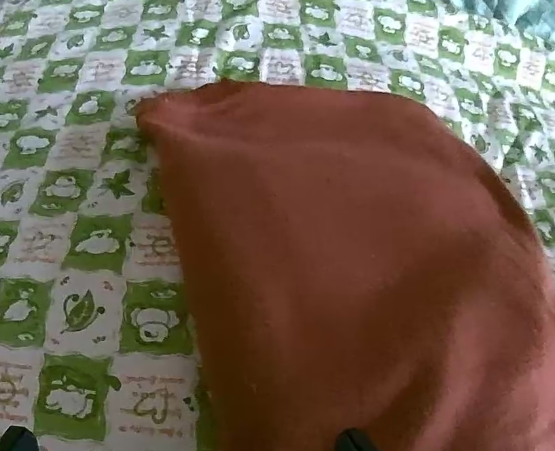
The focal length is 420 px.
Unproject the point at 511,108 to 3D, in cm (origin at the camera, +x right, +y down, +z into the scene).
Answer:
(27.1, -14.5, 41.6)

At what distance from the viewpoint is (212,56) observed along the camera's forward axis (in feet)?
1.178

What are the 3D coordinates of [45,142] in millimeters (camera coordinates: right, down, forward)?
(-178, -74, 294)

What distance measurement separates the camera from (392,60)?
0.398 m

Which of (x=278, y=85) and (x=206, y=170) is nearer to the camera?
(x=206, y=170)

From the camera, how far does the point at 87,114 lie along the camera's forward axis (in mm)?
319

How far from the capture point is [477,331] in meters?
0.194

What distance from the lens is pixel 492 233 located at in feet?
0.801

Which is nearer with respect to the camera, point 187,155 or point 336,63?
point 187,155

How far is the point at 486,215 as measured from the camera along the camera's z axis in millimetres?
255

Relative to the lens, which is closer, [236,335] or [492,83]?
[236,335]

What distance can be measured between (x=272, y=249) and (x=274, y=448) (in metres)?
0.094

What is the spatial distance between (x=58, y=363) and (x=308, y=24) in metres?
0.386

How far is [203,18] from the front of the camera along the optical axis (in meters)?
0.387

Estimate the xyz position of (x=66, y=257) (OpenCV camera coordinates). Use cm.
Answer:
(-12.6, 1.6, 23.1)

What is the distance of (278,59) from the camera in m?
0.371

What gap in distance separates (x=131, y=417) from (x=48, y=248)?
0.122 meters

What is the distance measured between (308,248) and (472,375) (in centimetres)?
10.3

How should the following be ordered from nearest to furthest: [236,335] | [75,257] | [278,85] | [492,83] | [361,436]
[361,436], [236,335], [75,257], [278,85], [492,83]

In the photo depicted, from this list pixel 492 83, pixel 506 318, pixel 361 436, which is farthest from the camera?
pixel 492 83

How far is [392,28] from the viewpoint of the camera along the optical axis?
0.425 m

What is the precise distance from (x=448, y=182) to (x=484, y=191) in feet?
0.102

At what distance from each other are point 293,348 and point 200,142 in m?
0.142
